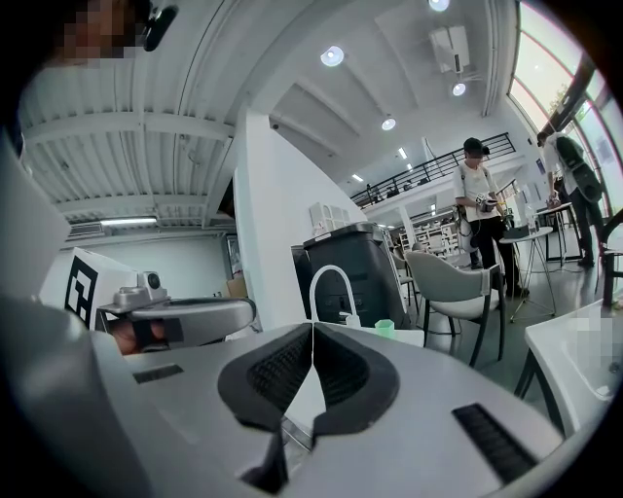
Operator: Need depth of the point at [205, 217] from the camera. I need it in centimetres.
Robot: 277.9 centimetres.
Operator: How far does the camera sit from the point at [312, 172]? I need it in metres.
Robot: 2.908 metres.
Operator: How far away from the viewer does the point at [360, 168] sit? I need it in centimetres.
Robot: 543.8 centimetres.
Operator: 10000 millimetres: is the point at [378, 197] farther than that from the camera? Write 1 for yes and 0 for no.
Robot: 0
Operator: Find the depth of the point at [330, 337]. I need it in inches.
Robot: 3.4 inches.
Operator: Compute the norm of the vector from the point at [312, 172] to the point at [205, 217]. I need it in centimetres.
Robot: 253.4 centimetres.
